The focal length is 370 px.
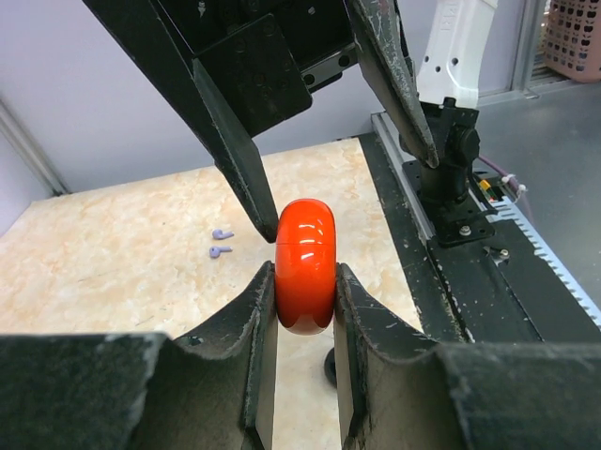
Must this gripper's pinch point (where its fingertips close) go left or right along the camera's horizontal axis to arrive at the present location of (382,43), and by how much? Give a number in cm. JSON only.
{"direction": "right", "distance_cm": 2.6}

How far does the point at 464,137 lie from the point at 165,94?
1.202ft

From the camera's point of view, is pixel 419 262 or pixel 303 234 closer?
pixel 303 234

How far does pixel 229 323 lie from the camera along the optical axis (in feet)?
0.28

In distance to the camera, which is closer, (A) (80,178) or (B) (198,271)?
(B) (198,271)

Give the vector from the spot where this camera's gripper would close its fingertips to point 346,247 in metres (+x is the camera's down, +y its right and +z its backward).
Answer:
(0.011, 0.054, -0.345)

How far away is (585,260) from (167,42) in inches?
18.23

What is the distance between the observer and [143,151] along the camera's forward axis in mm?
796

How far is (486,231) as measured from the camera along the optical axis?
1.492 feet

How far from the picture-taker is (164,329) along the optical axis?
447mm

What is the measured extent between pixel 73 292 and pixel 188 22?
0.51 meters

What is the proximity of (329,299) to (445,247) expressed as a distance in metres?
0.38

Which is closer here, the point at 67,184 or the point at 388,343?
the point at 388,343

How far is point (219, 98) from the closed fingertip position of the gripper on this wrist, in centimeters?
8.2

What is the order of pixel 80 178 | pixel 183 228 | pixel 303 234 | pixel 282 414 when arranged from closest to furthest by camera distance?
pixel 303 234 < pixel 282 414 < pixel 183 228 < pixel 80 178

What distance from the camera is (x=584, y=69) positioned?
675 mm

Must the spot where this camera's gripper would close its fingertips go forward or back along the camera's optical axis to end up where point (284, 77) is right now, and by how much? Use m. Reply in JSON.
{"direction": "forward", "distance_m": 0.027}

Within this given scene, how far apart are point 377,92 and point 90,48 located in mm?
752

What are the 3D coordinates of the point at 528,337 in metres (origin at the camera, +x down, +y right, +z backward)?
(0.108, 0.213, -0.347)

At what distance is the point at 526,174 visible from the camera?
1.748ft

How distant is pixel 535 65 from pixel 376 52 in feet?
2.75

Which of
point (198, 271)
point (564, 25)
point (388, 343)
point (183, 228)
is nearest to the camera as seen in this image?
point (388, 343)

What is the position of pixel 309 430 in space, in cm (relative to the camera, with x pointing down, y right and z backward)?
(18.5, 0.4, -32.8)

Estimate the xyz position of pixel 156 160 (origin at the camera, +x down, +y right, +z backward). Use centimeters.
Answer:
(-14.4, -33.0, -81.0)

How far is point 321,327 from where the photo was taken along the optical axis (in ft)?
0.39

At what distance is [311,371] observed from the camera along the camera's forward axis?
14.54 inches

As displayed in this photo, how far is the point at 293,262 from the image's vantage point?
113 mm
